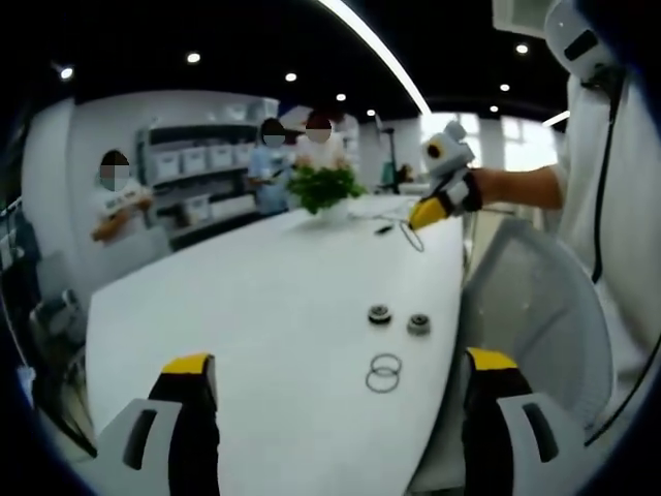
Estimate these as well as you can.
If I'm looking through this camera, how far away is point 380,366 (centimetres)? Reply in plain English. The z-distance from the camera to point 380,366 is 28.0 cm.
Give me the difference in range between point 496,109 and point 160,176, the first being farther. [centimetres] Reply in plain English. With point 160,176 set to zero depth, point 496,109 sits at 161.7 cm.
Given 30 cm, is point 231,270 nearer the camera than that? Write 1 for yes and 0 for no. 0
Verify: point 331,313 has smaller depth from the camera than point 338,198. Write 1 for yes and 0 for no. 1
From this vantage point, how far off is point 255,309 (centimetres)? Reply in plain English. From the look of it, point 255,309 is 44.2 cm from the camera.
